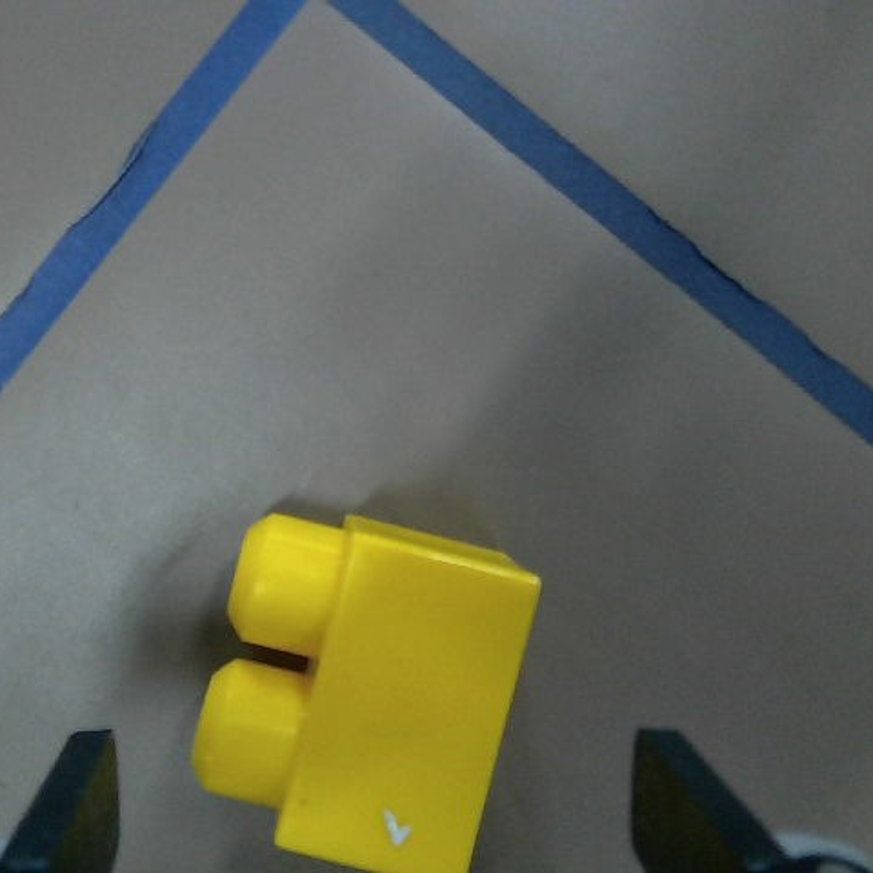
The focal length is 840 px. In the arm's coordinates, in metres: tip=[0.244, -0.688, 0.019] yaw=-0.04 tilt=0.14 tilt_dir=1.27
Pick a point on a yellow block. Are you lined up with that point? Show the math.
Yellow block: at (370, 746)
Going straight down, the gripper lands at: (381, 741)
Error right in the image: about -0.002 m
Error up in the image: about -0.001 m
Image right, in the arm's axes = (cos(yaw), sin(yaw)) = (cos(-0.04), sin(-0.04)) = (0.999, -0.040)
Image up, in the arm's axes = (-sin(yaw), cos(yaw)) = (0.040, 0.999)
Move = error right * image right + error up * image up = -0.002 * (0.999, -0.040) + (-0.001) * (0.040, 0.999) = (-0.002, -0.001) m
Goal = tip + move = (0.244, -0.688) + (-0.002, -0.001) = (0.242, -0.689) m
Distance to move = sqrt((-0.002)^2 + (-0.001)^2) = 0.002 m
Lined up (within 0.02 m)? 0.002 < 0.02, so yes
